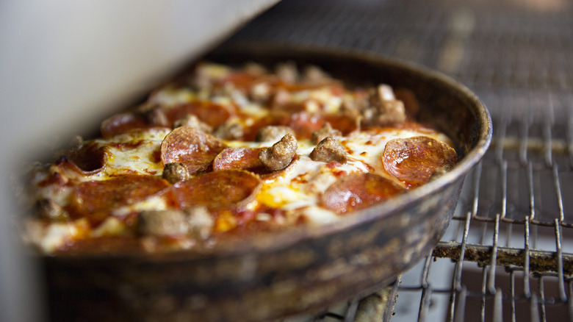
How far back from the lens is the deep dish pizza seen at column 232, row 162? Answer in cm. 39.5 centimetres
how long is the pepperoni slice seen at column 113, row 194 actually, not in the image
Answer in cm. 4.8 centimetres
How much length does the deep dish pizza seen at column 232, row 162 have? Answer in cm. 22.2 centimetres
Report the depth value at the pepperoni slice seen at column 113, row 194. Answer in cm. 35.5 centimetres
